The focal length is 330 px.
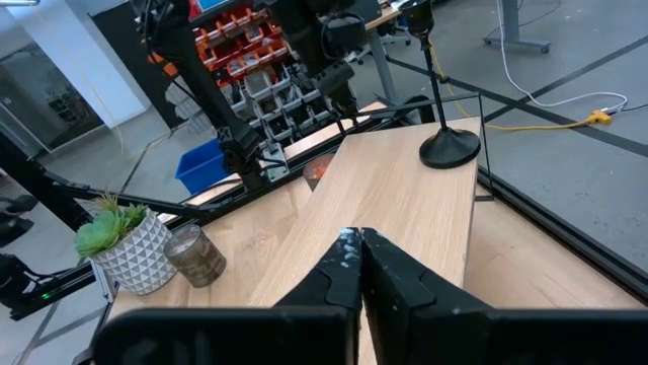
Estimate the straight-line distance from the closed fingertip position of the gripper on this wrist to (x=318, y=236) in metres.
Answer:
0.25

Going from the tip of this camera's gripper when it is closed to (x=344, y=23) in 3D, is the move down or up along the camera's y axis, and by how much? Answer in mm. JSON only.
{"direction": "up", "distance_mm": 263}

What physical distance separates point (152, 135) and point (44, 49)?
1.76m

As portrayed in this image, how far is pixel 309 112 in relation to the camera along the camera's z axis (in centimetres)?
258.7

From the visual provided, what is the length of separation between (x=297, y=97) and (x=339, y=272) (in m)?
2.58

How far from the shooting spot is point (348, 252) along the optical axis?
82mm

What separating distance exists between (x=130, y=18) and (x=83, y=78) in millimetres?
1263

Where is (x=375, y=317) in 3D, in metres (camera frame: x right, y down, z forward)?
(0.012, 0.033, 0.082)

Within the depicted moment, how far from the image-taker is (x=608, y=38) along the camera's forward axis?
2.55m

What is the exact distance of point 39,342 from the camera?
2.27 metres

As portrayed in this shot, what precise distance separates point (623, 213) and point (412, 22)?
1.57 meters

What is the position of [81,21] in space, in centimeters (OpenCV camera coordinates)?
(-340.6, -228.8, 450.8)

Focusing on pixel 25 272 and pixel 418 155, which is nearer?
pixel 418 155

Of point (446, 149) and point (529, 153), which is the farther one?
point (529, 153)

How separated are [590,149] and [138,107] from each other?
572.9 centimetres

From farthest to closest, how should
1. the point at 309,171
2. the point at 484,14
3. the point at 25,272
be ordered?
the point at 484,14 → the point at 25,272 → the point at 309,171

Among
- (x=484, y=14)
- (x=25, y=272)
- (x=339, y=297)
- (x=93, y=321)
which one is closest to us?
(x=339, y=297)

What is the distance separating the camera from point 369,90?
3294 millimetres

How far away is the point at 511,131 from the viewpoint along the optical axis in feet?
6.82

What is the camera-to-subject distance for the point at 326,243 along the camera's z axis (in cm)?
34.6

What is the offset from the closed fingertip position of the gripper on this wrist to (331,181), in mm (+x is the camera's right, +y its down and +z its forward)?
(-2, -24, 326)

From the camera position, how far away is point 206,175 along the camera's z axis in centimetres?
247.8

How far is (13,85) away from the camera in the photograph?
4604mm

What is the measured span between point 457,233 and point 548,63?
304.3 centimetres

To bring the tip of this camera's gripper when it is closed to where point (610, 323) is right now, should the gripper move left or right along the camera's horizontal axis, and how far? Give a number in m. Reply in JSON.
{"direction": "right", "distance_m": 0.019}

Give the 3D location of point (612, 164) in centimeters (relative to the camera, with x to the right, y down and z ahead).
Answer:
(138.1, -10.2, 155.6)

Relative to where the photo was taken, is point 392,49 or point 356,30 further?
point 392,49
